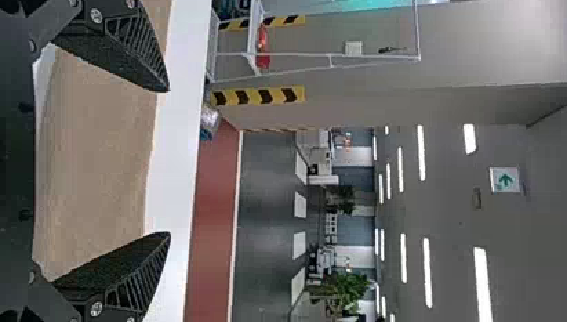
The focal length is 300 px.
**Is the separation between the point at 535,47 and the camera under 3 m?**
Yep

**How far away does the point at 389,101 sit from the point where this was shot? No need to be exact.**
2.3 m

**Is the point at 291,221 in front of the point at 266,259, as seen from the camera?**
Nope

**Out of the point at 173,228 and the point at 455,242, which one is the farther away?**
The point at 455,242

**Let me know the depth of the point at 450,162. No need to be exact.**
4.6 m

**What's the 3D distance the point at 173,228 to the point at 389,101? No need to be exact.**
2.1 m

